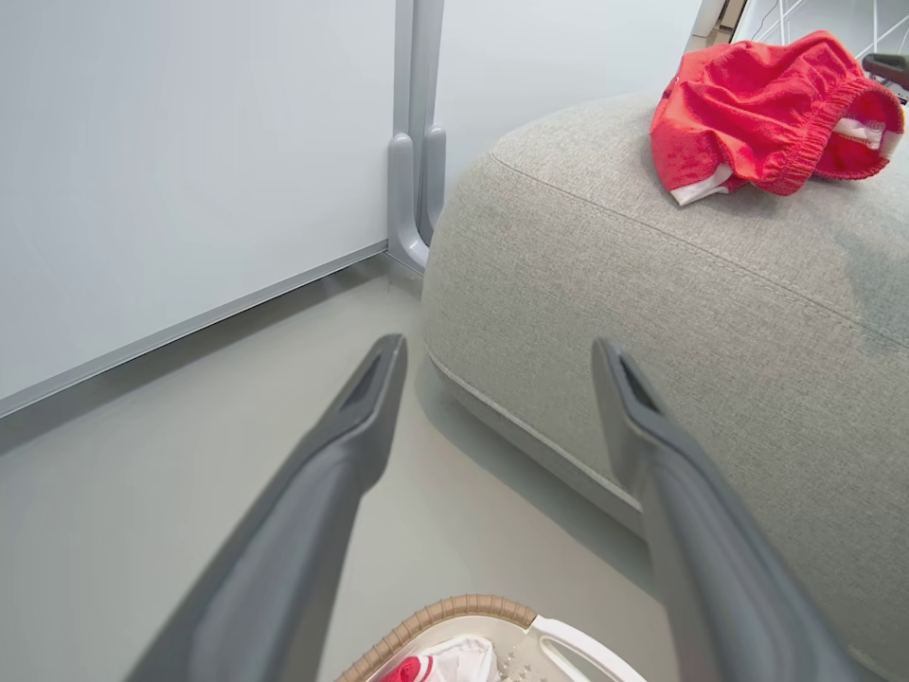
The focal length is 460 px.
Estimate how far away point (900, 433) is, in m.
0.254
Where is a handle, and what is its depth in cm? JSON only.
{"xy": [554, 631], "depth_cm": 26.5}
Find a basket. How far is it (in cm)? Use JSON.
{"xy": [487, 617], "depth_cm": 27.7}
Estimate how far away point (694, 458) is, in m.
0.071
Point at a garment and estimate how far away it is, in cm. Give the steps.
Position in the image: (773, 116)
Edge pixels: (650, 133), (897, 100)
Size in pixels = sqrt((897 - 650)^2 + (133 - 100)^2) = 249 px
Physical size ≈ 16.1 cm
Distance = focal length * physical size / size in pixels = 460 * 16.1 / 249 = 29.7 cm
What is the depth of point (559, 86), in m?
0.876
